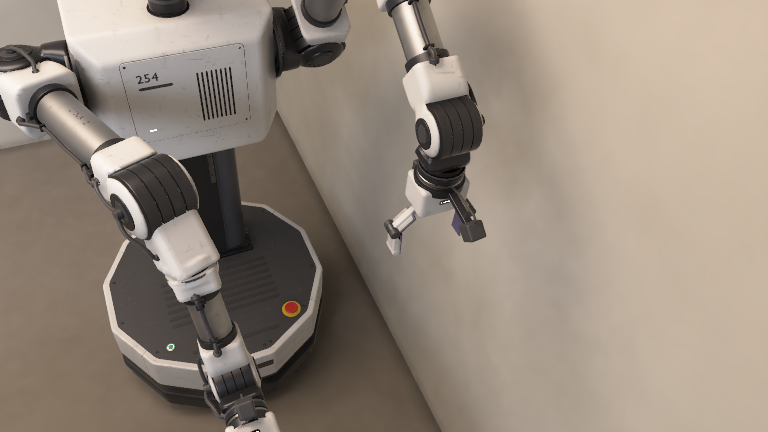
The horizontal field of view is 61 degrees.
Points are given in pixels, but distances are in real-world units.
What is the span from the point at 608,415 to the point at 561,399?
126mm

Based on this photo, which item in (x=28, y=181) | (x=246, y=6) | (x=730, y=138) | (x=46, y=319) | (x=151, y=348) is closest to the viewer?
(x=730, y=138)

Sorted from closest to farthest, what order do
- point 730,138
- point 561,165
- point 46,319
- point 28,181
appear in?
point 730,138 → point 561,165 → point 46,319 → point 28,181

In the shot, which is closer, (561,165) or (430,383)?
(561,165)

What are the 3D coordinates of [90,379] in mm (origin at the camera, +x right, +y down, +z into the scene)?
(-801, 446, 1768)

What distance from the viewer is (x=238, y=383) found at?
967 millimetres

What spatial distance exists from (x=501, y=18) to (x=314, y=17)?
324mm

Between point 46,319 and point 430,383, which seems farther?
point 46,319

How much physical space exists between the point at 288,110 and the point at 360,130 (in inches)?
30.07

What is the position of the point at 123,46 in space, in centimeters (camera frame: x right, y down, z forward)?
(-41.3, -26.8, 102.7)

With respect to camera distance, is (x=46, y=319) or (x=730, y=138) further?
(x=46, y=319)

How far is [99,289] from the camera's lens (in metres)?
1.961

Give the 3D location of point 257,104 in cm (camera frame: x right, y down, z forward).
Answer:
(-23.4, -20.6, 119.8)

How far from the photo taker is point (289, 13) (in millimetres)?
1175

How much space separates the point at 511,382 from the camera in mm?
1283

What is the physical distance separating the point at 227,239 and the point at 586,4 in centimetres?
118.3

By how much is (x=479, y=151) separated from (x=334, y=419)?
36.93 inches

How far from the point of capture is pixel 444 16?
115.0cm

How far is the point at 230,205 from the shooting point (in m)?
1.643

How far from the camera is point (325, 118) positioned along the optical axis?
1993 mm

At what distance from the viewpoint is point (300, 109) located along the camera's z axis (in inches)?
88.34

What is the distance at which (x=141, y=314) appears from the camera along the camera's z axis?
1.624 m

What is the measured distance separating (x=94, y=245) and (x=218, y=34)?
1249mm
